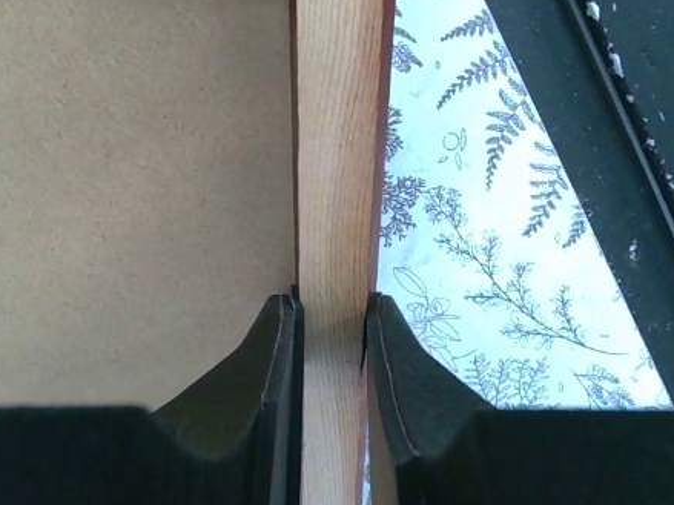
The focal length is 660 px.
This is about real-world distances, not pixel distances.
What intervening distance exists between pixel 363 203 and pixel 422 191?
0.570 feet

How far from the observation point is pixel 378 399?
0.089 meters

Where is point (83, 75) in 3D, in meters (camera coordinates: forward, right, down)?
(0.129, -0.050, -0.035)

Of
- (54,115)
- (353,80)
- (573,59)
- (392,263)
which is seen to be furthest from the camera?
(392,263)

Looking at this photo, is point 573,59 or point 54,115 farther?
point 573,59

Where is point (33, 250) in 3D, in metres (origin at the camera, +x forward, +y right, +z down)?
(0.158, -0.072, 0.000)

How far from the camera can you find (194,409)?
8.2cm

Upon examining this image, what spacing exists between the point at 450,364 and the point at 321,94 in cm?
23.5

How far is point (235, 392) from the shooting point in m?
0.089

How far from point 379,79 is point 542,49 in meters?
0.189

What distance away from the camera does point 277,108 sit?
0.127m

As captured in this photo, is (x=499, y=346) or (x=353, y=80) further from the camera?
(x=499, y=346)

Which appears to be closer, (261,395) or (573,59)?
(261,395)

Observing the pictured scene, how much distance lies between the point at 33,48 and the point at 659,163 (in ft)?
0.843

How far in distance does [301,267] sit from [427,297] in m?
0.187

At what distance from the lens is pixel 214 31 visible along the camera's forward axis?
0.120 m

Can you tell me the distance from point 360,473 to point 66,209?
91 mm

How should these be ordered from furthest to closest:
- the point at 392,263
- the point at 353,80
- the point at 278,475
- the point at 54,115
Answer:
the point at 392,263 > the point at 54,115 > the point at 353,80 > the point at 278,475

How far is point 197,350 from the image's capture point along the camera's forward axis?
0.170 metres

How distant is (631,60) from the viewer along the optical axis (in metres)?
0.270

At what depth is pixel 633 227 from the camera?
0.982ft

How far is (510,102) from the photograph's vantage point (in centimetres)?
27.7

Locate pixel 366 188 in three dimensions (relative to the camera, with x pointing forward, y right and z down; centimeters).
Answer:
(12.1, 0.5, -1.2)
